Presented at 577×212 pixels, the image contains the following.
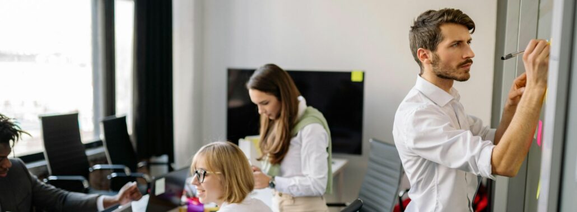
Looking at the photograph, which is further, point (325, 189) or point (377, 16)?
point (377, 16)

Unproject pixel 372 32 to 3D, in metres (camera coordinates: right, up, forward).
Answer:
(0.72, 0.63, 4.00)

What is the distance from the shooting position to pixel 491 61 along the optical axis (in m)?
3.63

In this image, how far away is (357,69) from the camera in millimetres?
4090

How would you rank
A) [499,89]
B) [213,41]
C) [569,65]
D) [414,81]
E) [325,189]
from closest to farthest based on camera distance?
[569,65] < [325,189] < [499,89] < [414,81] < [213,41]

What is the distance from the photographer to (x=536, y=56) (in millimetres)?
1096

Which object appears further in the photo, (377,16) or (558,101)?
(377,16)

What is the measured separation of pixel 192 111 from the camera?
14.9 feet

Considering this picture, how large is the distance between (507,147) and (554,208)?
0.18 m

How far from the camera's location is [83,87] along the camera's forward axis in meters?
4.39

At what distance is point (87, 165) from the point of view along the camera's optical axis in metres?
3.83

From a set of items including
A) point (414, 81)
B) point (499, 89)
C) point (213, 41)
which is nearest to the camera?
point (499, 89)

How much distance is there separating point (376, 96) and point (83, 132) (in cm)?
275

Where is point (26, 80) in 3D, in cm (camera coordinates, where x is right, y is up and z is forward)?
(-215, 21, 385)

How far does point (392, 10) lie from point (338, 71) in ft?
2.25

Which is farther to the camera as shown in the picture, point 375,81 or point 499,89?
point 375,81

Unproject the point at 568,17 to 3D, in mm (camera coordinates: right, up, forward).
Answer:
(612, 195, 1024)

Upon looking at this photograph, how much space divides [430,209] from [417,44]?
0.50 meters

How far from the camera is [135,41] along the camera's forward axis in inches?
174

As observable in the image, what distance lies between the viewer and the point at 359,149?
155 inches

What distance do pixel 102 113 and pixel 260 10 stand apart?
1800 millimetres

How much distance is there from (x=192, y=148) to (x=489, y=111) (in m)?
2.70

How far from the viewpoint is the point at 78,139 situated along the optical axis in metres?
3.76
